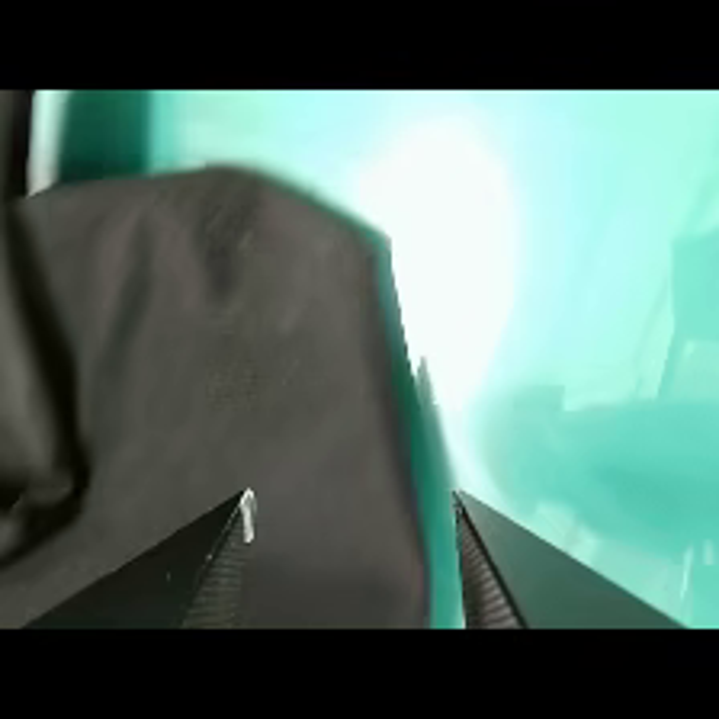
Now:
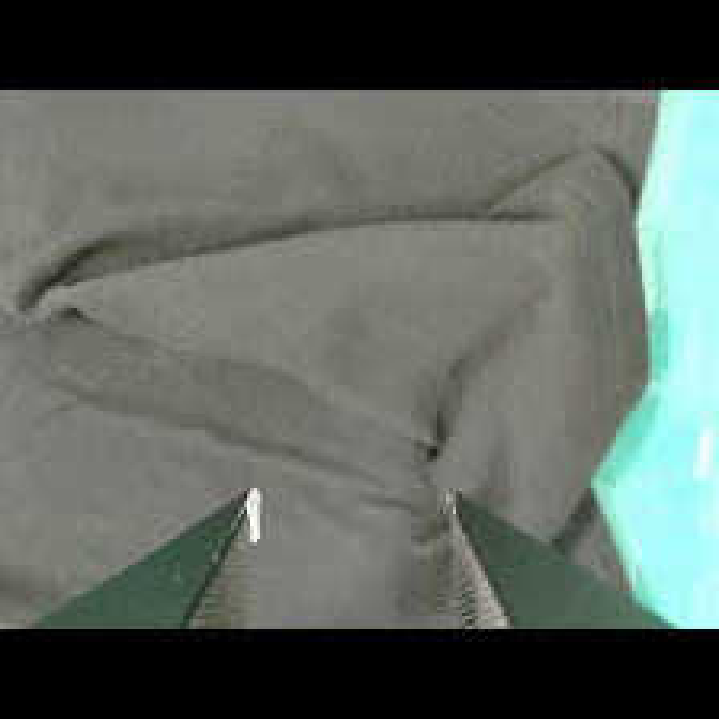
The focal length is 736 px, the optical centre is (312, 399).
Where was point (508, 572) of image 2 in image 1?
on the gripper
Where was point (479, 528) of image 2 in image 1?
on the gripper
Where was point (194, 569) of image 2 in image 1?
on the gripper
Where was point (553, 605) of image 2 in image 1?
on the gripper
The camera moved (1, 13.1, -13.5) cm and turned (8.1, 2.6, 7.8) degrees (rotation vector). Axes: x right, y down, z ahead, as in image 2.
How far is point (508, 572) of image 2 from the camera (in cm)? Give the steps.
Same point in image 1: it moves with the camera, so can't triangulate
Estimated depth ≈ 12.1 cm
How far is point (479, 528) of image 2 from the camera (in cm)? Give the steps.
Same point in image 1: it moves with the camera, so can't triangulate
Estimated depth ≈ 14.0 cm
